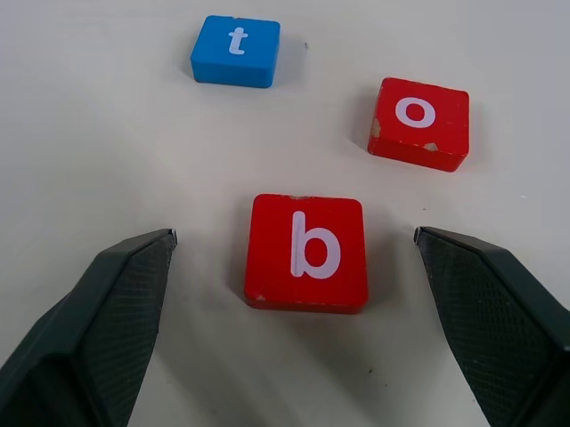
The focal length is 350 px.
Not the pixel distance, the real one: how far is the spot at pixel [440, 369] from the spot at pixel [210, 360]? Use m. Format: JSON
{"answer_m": 0.057}
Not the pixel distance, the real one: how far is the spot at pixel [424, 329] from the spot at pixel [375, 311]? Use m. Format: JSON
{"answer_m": 0.013}
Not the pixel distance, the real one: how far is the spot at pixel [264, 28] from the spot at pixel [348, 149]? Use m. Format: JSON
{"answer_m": 0.061}
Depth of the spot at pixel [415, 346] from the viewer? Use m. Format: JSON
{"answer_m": 0.089}
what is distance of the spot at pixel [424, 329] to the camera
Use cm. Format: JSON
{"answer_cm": 9.1}
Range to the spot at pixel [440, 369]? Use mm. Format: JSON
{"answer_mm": 85}
